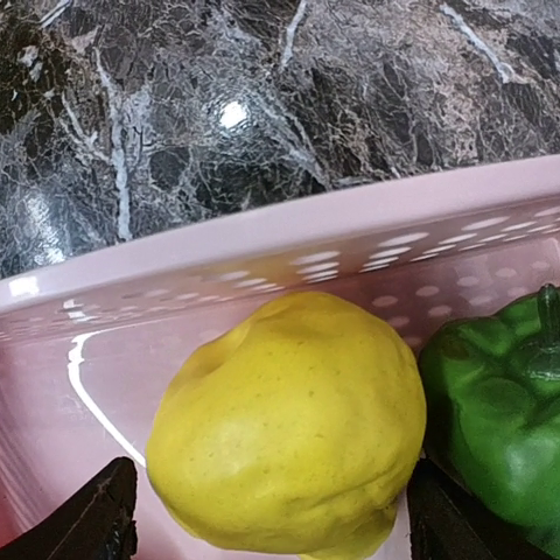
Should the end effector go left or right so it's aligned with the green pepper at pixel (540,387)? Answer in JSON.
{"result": "right"}
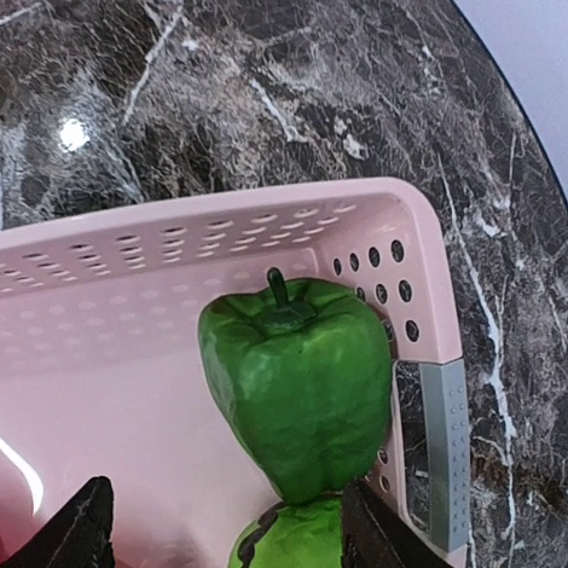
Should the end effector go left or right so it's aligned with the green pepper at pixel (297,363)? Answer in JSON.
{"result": "right"}
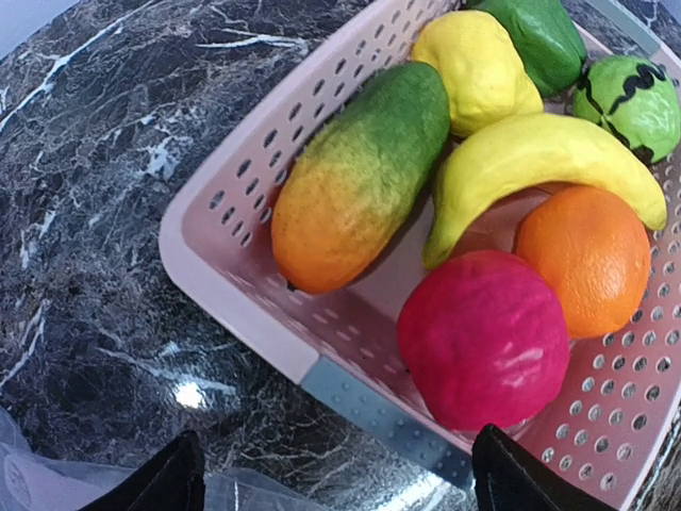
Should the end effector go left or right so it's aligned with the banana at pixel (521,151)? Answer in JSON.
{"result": "right"}
